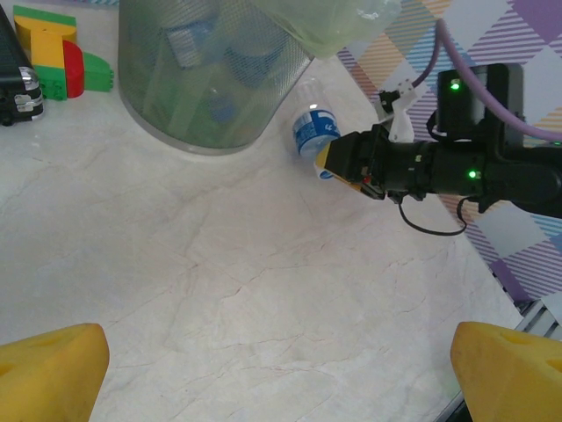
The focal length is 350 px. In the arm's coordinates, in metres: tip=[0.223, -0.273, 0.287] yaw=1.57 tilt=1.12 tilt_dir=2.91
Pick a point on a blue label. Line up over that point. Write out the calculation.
Blue label: at (314, 123)
Going straight down, the gripper lands at: (140, 418)
Offset right in the picture ~ 0.144 m
Offset up in the picture ~ 0.350 m
Picture right, in the arm's axes = (cos(yaw), sin(yaw)) = (cos(1.57), sin(1.57)) = (0.001, 1.000)
Picture up, in the arm's axes = (-sin(yaw), cos(yaw)) = (-1.000, 0.001)
Move = offset right * picture right + offset up * picture up = 0.144 * (0.001, 1.000) + 0.350 * (-1.000, 0.001) = (-0.350, 0.144) m
Goal = tip + move = (0.223, -0.273) + (-0.350, 0.144) = (-0.127, -0.129) m
Length of the move = sqrt((-0.350)**2 + 0.144**2) = 0.378 m
Lined up already (within 0.02 m)? 0.378 >= 0.02, so no
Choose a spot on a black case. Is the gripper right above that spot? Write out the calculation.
Black case: at (20, 91)
Going straight down, the gripper lands at: (140, 418)
Offset right in the picture ~ -0.178 m
Offset up in the picture ~ 0.264 m
Picture right, in the arm's axes = (cos(yaw), sin(yaw)) = (cos(1.57), sin(1.57)) = (0.001, 1.000)
Picture up, in the arm's axes = (-sin(yaw), cos(yaw)) = (-1.000, 0.001)
Move = offset right * picture right + offset up * picture up = -0.178 * (0.001, 1.000) + 0.264 * (-1.000, 0.001) = (-0.264, -0.178) m
Goal = tip + move = (0.223, -0.273) + (-0.264, -0.178) = (-0.041, -0.451) m
Length of the move = sqrt((-0.264)**2 + (-0.178)**2) = 0.318 m
Lined up (within 0.02 m)? 0.318 >= 0.02, so no
